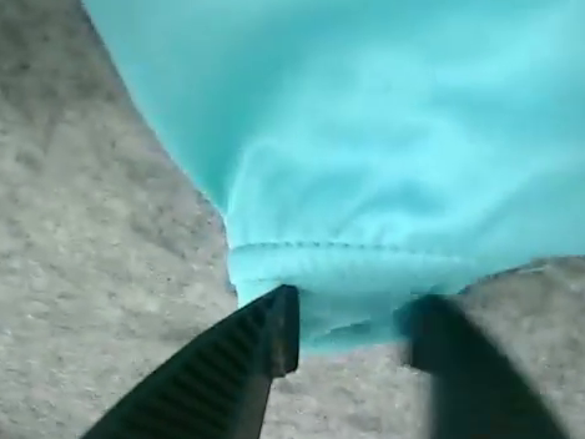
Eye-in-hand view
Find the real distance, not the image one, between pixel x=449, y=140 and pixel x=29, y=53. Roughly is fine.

9 centimetres

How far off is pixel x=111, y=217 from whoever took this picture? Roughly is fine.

15 centimetres

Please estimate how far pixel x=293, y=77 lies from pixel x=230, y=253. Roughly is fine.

5 centimetres

